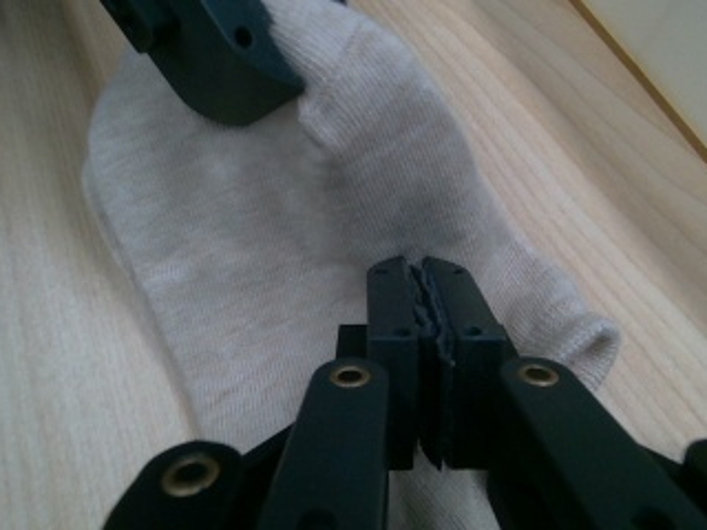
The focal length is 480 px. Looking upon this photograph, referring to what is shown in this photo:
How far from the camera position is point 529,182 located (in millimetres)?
139

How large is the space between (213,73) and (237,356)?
0.178 ft

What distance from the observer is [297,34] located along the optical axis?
0.072 meters

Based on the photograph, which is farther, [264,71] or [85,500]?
[85,500]

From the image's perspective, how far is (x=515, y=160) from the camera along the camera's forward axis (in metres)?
0.143

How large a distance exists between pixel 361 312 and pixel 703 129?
0.418ft

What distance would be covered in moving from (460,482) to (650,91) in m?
0.148

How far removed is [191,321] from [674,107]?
6.34 inches

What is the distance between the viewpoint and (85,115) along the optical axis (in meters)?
0.138

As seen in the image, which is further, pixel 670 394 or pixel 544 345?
pixel 670 394

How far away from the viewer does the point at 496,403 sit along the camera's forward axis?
0.063m

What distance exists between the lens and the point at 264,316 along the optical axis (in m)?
0.101

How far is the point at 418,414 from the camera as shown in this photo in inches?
2.89

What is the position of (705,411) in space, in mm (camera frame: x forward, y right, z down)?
(112, 85, 35)

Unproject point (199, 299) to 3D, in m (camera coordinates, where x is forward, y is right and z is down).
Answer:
(0.104, -0.033, 0.007)

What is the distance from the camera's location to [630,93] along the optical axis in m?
0.160

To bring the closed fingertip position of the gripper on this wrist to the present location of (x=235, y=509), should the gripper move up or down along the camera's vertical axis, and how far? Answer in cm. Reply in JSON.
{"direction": "down", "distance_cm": 1.8}

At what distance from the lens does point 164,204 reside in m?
0.108

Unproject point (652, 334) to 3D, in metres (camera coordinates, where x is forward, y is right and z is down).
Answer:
(0.120, 0.077, 0.018)

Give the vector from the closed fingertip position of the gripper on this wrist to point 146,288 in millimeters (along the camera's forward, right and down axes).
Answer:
(3, -62, -1)

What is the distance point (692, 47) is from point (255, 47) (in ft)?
0.456

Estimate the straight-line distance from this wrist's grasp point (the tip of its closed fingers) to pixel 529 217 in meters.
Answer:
0.047

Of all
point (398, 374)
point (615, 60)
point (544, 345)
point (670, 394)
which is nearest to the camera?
point (398, 374)

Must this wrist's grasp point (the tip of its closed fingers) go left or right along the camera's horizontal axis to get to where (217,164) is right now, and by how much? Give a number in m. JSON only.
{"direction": "left", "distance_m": 0.043}

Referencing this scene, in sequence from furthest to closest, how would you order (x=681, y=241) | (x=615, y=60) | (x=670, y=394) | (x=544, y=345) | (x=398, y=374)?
1. (x=615, y=60)
2. (x=681, y=241)
3. (x=670, y=394)
4. (x=544, y=345)
5. (x=398, y=374)

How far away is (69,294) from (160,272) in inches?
0.87

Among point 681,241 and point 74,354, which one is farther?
point 681,241
